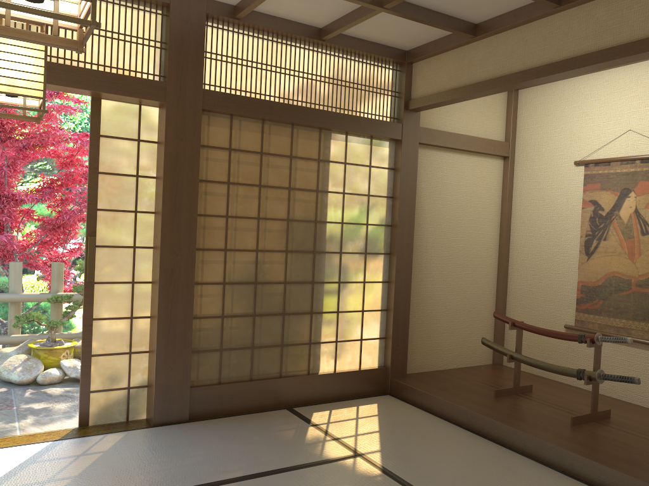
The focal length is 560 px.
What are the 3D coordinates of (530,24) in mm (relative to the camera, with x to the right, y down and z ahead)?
(1405, -1492, 3839)

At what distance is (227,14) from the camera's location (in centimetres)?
402

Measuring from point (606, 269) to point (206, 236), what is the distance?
3.31m

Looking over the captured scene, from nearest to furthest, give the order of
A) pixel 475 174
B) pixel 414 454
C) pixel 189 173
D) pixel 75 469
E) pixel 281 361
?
pixel 75 469
pixel 414 454
pixel 189 173
pixel 281 361
pixel 475 174

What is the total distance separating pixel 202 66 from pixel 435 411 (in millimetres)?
3144

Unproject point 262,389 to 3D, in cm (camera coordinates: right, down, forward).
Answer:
(-48, 113, 434)

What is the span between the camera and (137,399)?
4.01 meters

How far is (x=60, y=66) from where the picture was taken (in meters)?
3.48

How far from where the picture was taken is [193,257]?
13.0 ft

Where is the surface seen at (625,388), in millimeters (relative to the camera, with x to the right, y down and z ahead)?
(2454, 1187, 4587)

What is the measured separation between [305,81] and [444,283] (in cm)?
227

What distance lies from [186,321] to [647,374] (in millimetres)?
3585

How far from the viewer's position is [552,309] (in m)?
5.20

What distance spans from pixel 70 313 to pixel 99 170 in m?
2.39

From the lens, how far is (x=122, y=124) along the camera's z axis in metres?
3.87

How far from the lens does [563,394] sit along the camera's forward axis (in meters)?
4.69

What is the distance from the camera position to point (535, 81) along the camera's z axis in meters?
3.81

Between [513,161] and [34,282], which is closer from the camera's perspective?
[513,161]

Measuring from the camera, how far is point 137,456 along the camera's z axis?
3.36 meters

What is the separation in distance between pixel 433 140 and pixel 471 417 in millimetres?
2398

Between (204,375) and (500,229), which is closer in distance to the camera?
(204,375)

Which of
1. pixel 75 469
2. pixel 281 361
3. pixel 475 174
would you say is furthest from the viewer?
pixel 475 174
